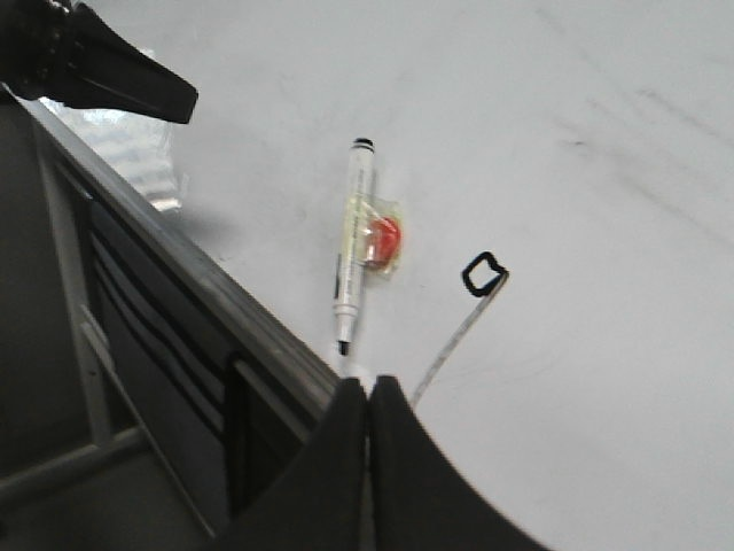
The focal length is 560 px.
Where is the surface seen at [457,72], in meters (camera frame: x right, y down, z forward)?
(0.056, -0.125, 0.370)

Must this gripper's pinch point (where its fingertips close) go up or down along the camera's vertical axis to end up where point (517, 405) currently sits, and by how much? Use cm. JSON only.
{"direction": "down", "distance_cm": 3.5}

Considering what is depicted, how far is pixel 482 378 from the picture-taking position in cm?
27.8

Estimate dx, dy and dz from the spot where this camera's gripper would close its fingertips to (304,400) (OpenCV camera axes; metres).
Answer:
(-0.039, 0.045, 0.200)

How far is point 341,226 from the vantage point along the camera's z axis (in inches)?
14.41

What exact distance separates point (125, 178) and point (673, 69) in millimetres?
447

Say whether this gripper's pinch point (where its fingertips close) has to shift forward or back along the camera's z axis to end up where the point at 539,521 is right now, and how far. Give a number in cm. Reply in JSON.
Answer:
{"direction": "forward", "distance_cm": 12.5}

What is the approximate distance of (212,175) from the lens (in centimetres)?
46.2

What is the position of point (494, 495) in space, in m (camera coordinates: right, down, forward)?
(0.055, 0.103, 0.252)

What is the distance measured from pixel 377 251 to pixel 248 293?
0.327 feet

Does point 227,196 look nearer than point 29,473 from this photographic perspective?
Yes

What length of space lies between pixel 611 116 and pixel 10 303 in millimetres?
1093

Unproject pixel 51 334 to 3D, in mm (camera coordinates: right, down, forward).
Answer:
(-627, 139, 1107)

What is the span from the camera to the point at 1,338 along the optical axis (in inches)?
41.71

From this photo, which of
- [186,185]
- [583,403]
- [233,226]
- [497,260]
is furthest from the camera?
[186,185]

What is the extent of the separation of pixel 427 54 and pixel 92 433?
1.191m

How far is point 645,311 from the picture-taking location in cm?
25.0

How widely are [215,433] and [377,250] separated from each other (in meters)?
0.340

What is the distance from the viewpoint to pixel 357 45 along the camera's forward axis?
17.23 inches

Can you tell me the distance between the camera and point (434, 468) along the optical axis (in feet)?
0.258

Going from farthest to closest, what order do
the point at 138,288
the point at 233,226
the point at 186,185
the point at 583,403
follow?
the point at 138,288 > the point at 186,185 > the point at 233,226 > the point at 583,403

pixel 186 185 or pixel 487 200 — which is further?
pixel 186 185

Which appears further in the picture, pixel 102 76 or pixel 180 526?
pixel 180 526

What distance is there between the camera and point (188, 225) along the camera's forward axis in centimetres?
44.7

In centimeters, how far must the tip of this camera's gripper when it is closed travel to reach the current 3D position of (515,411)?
16.5

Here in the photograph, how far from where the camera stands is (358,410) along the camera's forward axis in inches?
3.78

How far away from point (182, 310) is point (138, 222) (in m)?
0.097
